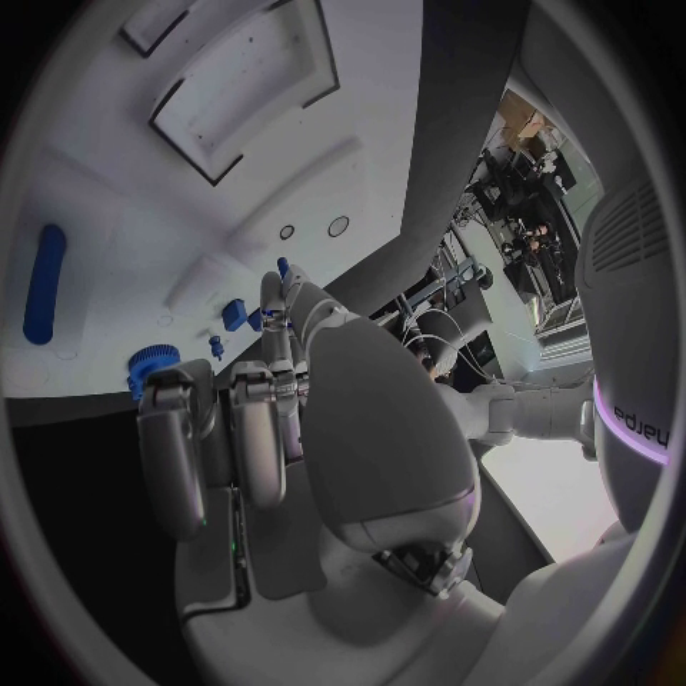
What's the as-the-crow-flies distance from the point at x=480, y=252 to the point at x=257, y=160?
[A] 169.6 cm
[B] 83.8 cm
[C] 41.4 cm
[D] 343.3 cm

[D]

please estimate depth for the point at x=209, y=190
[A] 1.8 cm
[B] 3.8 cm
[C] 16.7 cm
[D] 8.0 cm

[D]

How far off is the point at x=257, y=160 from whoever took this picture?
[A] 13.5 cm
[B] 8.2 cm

[B]

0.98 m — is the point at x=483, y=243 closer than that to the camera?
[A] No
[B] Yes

[A]

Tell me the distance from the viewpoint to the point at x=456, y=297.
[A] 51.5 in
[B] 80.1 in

[A]

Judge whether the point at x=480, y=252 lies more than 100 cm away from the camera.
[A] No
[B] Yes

[B]

